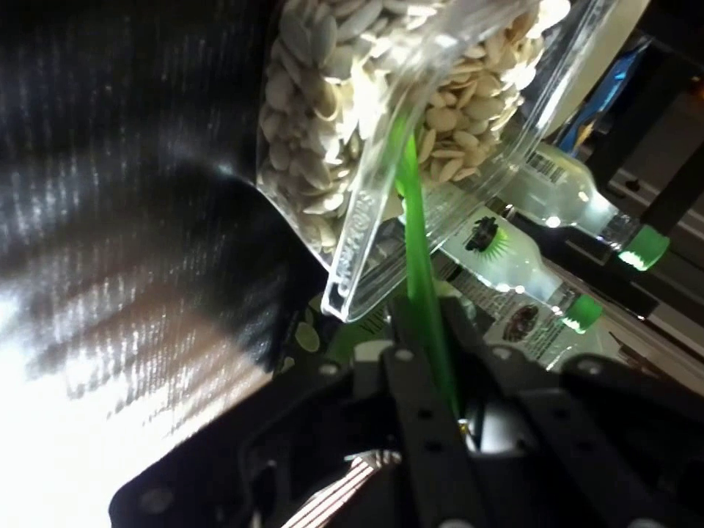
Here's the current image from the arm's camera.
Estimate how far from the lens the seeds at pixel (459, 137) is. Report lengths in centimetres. ~25.0 cm
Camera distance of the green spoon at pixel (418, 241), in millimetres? ~171 mm
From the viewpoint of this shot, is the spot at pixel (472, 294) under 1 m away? yes
